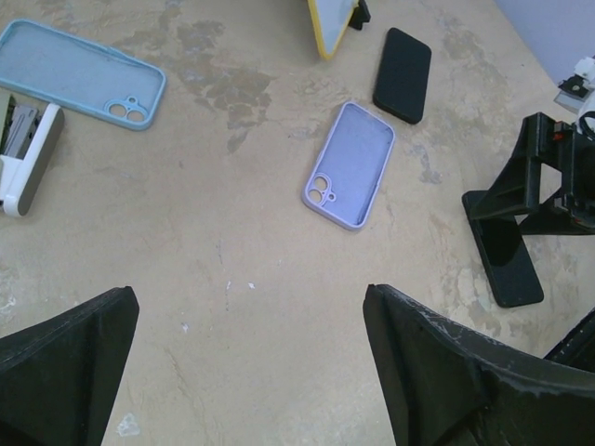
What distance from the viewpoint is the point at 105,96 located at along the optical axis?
37.7 centimetres

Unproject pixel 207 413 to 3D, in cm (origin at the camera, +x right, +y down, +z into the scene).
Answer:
(-7.4, 15.7, 32.1)

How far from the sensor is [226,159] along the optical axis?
40.6cm

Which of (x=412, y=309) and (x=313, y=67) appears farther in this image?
(x=313, y=67)

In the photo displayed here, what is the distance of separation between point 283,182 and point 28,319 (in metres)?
0.259

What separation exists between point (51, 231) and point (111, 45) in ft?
0.680

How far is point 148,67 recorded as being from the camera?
39.9 centimetres

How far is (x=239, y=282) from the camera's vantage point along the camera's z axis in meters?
0.368

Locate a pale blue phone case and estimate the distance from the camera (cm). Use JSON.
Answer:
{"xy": [72, 74], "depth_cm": 37.2}

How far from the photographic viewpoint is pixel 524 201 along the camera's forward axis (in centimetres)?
41.3

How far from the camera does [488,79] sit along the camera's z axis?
616 millimetres

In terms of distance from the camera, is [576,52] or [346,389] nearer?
[346,389]

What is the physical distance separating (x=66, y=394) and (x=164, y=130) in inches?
13.09

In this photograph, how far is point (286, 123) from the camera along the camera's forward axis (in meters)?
0.449

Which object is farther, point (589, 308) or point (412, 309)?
point (589, 308)

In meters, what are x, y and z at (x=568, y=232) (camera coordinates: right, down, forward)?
(0.311, 0.011, 0.476)

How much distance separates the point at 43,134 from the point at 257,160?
198mm

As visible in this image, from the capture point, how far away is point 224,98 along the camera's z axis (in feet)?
1.413
